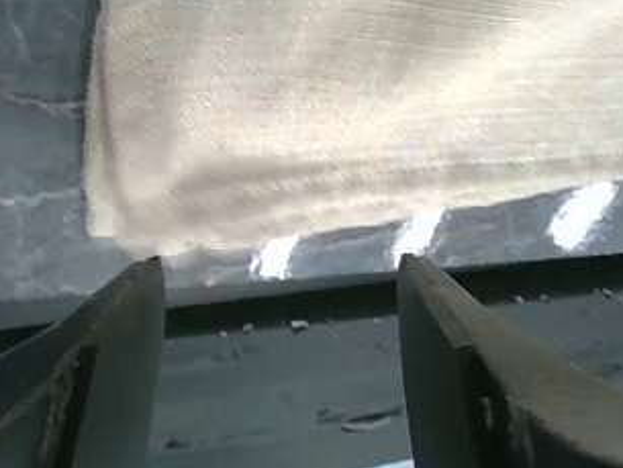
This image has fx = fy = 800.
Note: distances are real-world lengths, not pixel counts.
(1) What is the distance between the spot at 401,454 and the spot at 103,346, measured point to point?
Solution: approximately 0.280m
(2) Taking depth into account, what's the distance between the spot at 119,332 and the spot at 5,21?
Solution: approximately 0.066m
(3) Find the depth of the spot at 387,405.
Solution: approximately 0.320m
(4) Need the farther of the spot at 5,21 and the spot at 103,346 from the camera.
Solution: the spot at 5,21
